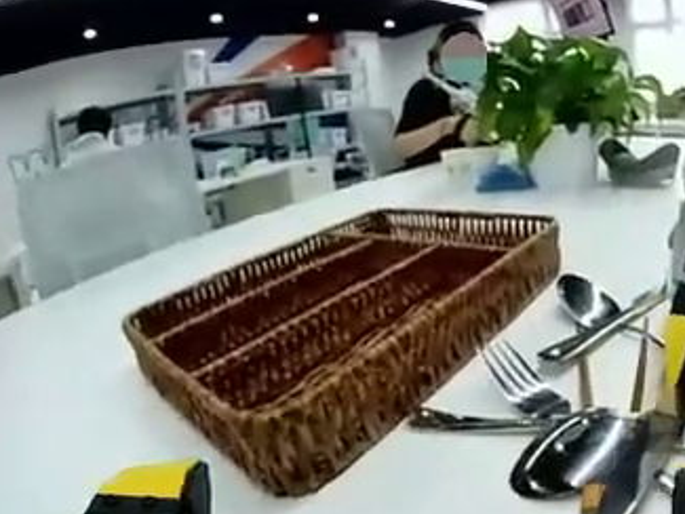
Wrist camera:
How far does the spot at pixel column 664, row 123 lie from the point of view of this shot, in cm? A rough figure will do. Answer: I'd say 271 centimeters.
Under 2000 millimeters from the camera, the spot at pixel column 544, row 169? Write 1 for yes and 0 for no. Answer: 1
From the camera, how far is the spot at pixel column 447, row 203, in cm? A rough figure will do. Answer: Roughly 81 centimeters.
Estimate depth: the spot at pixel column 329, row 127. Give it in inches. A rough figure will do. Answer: About 160 inches from the camera.
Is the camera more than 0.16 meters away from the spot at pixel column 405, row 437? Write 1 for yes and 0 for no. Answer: 1
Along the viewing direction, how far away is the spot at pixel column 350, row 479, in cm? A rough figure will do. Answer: Around 20 centimeters.
